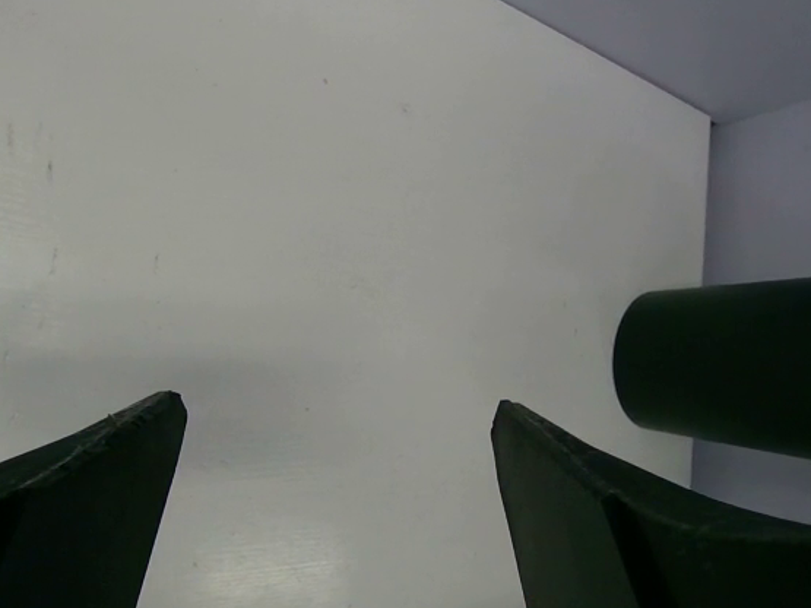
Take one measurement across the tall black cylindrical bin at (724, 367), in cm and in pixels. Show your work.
Physical size ≈ 17.0 cm
Opposite edges: (719, 285), (719, 442)
Size in pixels = 442 - 285 = 157 px
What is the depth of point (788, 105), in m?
0.735
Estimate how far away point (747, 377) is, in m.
0.543
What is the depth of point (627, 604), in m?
0.076
